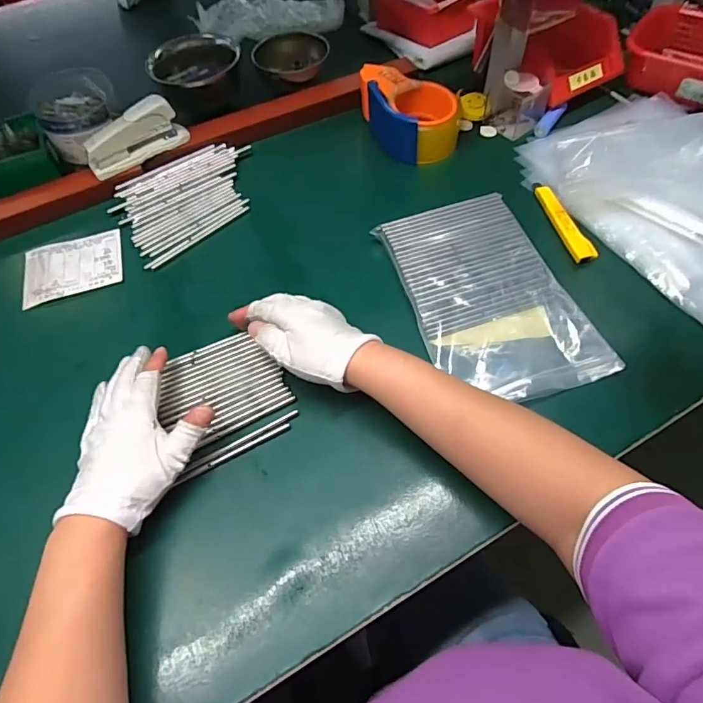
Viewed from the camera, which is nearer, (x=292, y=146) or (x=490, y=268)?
(x=490, y=268)

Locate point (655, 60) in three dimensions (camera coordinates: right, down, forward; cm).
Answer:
(41.2, -39.4, 63.4)

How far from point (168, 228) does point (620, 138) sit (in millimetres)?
528

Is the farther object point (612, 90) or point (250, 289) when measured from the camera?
point (612, 90)

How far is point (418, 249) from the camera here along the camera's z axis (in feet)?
1.60

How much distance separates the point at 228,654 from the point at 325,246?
0.40m

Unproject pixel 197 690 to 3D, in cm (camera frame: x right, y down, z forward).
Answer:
(-10.4, 22.9, 31.8)

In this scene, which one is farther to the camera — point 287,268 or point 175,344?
point 287,268

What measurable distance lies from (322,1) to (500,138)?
1.386ft

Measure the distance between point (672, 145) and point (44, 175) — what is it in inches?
29.04

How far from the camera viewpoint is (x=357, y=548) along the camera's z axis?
36.0 centimetres

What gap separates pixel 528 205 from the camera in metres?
0.55

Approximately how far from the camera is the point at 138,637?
12.99 inches

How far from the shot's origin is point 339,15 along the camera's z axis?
2.518ft

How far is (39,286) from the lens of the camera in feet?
1.71

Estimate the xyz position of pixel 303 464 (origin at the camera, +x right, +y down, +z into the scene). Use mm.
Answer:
(-41, 96, 401)

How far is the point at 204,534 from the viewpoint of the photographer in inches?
14.60

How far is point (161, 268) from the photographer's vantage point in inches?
20.81

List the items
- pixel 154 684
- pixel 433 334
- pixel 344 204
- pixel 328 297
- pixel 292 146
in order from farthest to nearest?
pixel 292 146, pixel 344 204, pixel 328 297, pixel 433 334, pixel 154 684

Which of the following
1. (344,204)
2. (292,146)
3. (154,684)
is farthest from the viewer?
(292,146)

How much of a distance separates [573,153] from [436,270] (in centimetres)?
22.4

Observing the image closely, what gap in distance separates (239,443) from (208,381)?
70 mm

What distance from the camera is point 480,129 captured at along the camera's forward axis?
61.8cm
